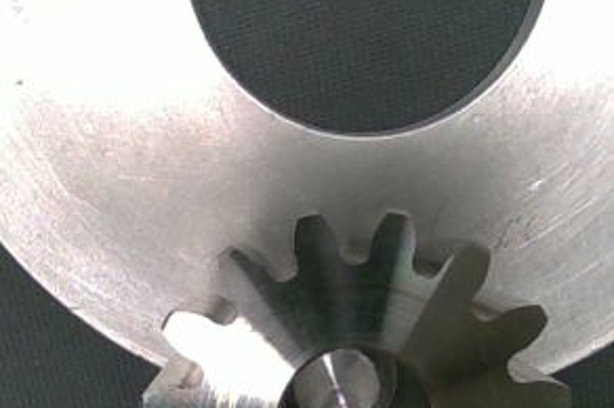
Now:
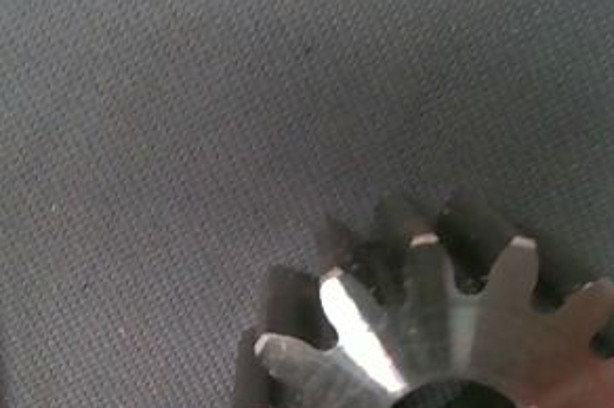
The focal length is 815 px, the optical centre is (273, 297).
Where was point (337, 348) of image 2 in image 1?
moved
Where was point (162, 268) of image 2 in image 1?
out of view
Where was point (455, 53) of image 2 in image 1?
out of view
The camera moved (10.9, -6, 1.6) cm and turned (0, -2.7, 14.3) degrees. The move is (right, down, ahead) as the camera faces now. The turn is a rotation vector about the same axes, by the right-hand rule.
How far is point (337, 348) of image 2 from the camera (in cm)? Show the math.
Match in image 1: it moved, so can't triangulate
Depth ≈ 7.6 cm
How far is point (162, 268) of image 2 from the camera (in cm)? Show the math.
Match in image 1: out of view, so can't triangulate
Depth ≈ 9.6 cm
